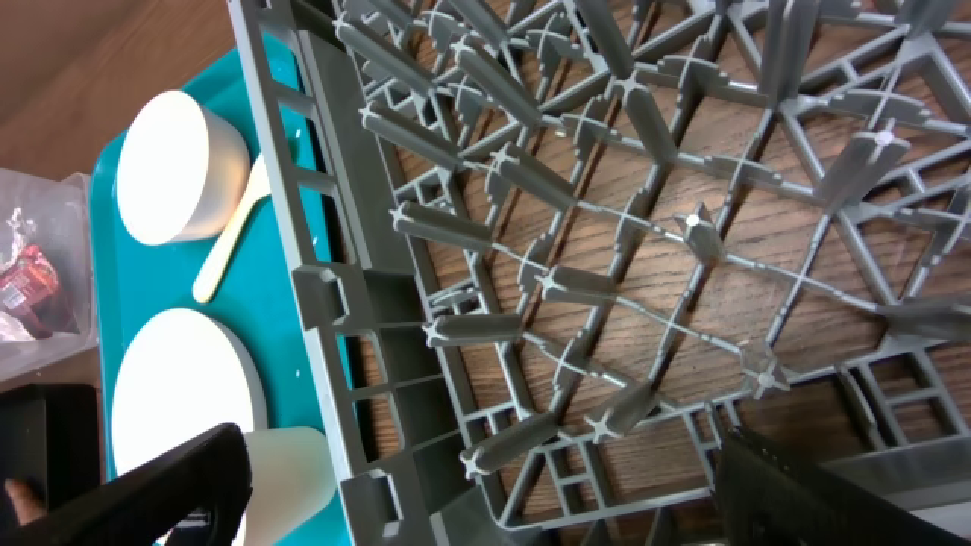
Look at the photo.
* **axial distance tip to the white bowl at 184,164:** 29.0 centimetres
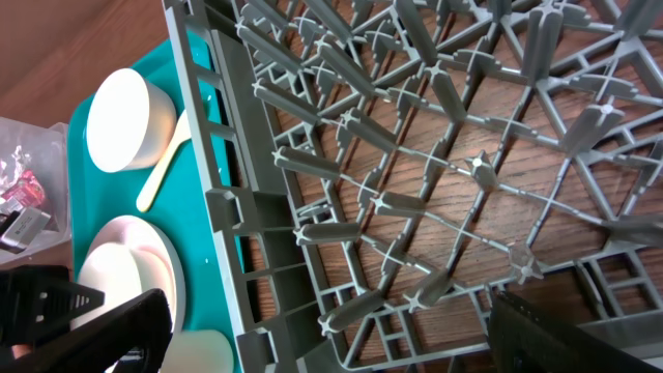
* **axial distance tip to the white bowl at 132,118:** 29.2 centimetres
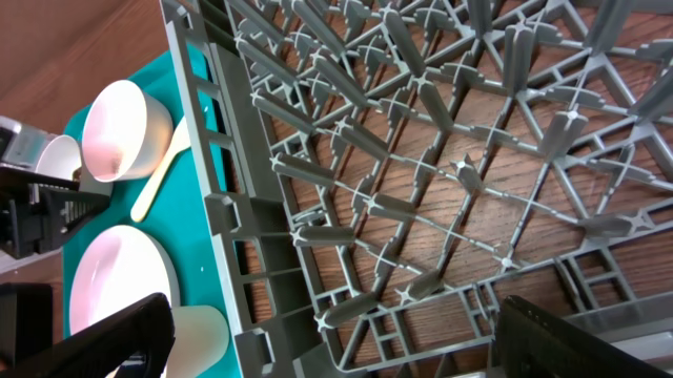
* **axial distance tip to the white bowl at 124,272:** 25.9 centimetres
